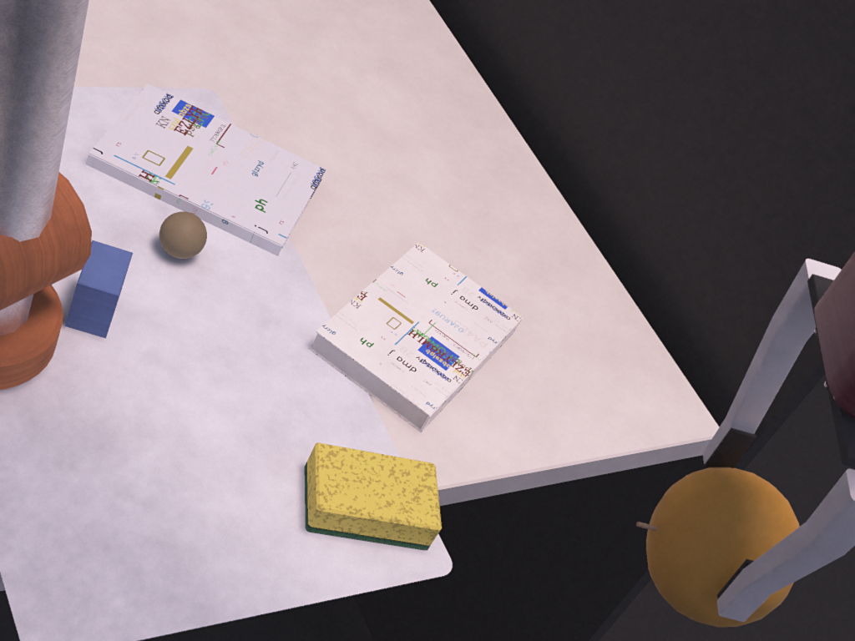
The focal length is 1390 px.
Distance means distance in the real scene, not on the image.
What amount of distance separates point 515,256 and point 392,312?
0.657ft

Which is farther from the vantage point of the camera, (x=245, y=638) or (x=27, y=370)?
(x=245, y=638)

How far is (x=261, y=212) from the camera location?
1.235m

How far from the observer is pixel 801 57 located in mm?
1209

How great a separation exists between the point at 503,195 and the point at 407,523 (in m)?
0.478

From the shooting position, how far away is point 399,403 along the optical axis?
3.736 ft

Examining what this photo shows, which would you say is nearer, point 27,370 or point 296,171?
point 27,370

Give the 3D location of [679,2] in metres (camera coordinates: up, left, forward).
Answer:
(0.305, -0.241, 1.327)

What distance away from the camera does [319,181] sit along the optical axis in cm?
129.5

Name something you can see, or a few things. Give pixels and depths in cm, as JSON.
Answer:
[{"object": "ball", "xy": [183, 234], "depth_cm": 114.8}, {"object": "book", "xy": [416, 335], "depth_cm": 118.4}]

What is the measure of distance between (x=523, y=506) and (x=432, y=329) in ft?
1.560

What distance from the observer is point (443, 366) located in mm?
1170

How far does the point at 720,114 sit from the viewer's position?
4.247ft

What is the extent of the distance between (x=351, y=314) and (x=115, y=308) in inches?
7.77

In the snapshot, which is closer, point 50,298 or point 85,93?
point 50,298

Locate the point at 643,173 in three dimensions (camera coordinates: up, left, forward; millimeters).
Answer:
(148, -217, 1390)

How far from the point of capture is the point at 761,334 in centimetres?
127.6

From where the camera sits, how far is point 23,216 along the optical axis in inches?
36.48
